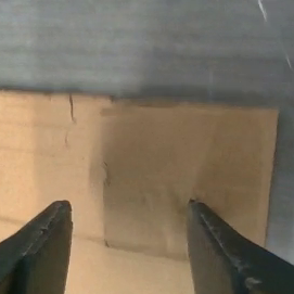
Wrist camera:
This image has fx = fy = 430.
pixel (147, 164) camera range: 0.160 m.
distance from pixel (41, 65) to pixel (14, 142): 0.036 m.
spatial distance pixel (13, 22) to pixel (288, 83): 0.106 m.
